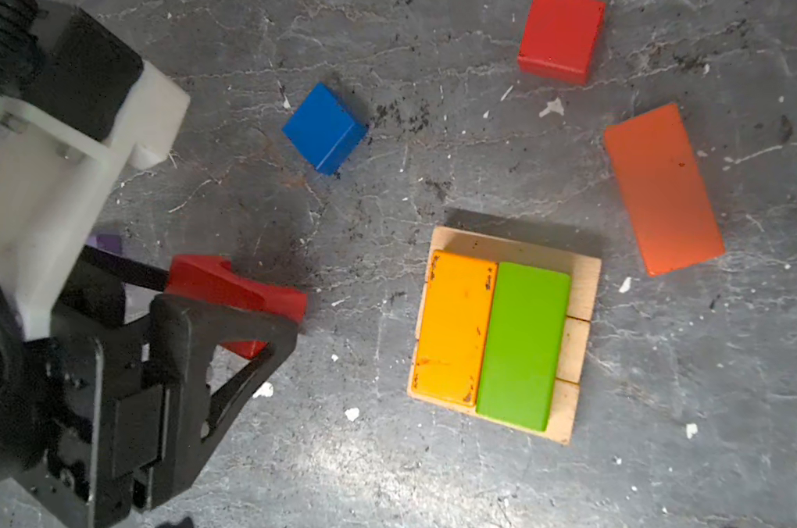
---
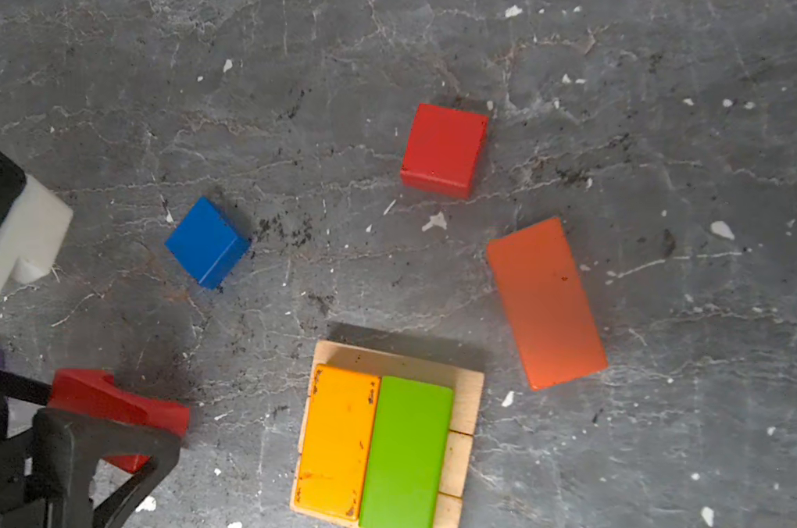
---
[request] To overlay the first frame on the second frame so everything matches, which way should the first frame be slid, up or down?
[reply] down
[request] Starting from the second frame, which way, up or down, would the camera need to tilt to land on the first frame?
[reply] down
